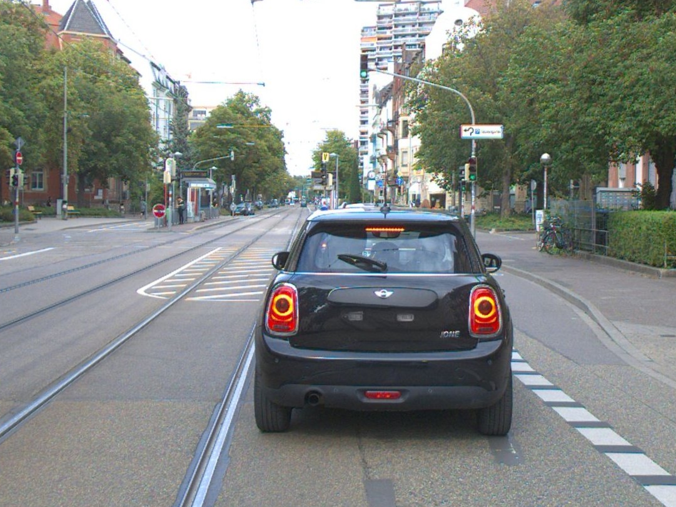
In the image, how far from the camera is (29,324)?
42.1ft

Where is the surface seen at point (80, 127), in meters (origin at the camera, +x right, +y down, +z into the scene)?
(-19.20, -9.04, 76.08)

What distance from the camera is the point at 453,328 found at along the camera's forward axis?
244 inches

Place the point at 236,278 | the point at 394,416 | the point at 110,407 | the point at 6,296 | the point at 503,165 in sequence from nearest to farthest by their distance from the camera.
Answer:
the point at 394,416
the point at 110,407
the point at 6,296
the point at 236,278
the point at 503,165

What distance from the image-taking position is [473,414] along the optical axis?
6.56 meters

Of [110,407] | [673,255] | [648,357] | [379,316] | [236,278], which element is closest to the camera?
[379,316]

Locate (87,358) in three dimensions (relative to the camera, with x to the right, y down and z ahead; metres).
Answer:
(-2.47, 0.98, 10.14)

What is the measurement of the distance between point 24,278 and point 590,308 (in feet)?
37.0

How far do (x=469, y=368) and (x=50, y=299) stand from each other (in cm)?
1133

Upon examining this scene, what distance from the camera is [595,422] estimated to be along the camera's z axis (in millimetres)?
7209

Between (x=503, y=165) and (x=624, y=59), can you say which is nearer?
(x=624, y=59)

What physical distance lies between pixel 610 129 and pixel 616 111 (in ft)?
1.20

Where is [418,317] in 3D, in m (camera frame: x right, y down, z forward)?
(0.50, 0.38, 6.21)

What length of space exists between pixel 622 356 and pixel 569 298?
20.3 feet

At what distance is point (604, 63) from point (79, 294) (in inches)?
461

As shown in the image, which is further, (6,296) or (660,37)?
(660,37)

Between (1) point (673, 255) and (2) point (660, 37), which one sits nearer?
(1) point (673, 255)

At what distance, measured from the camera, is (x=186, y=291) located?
17.7m

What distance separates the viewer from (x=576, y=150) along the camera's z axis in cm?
2166

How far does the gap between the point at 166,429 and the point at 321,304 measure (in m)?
1.54

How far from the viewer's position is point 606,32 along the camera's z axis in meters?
21.3

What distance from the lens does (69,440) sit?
21.8ft

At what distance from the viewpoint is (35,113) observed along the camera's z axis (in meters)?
66.8
